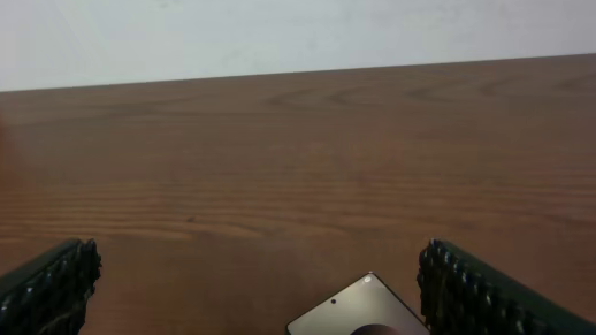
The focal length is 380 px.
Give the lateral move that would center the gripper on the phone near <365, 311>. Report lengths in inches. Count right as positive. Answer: 3
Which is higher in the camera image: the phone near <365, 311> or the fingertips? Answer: the fingertips
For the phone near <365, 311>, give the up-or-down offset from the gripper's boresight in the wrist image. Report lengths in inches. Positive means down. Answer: 6
